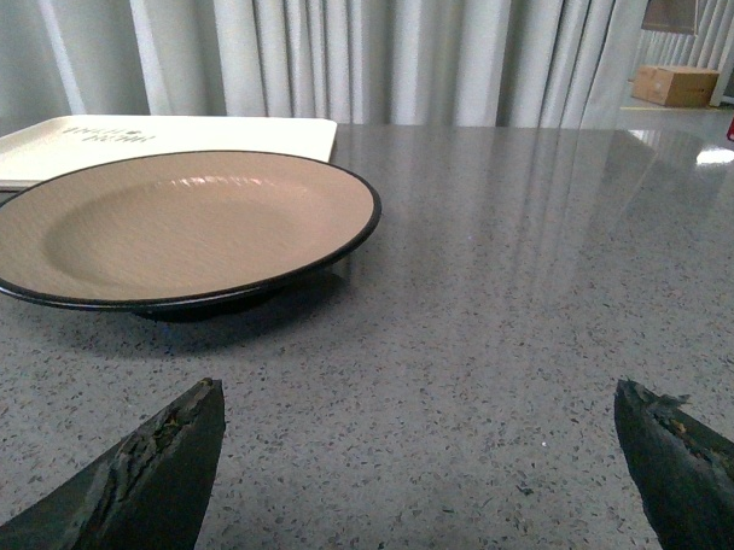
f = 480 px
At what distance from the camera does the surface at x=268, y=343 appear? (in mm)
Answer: 250 millimeters
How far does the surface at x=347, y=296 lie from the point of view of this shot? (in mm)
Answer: 293 millimeters
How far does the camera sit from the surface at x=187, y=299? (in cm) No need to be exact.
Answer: 20 centimeters
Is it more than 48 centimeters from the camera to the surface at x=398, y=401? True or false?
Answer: False
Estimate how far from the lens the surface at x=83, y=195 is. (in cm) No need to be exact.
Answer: 32 centimeters
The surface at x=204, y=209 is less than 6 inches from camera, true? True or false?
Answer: False
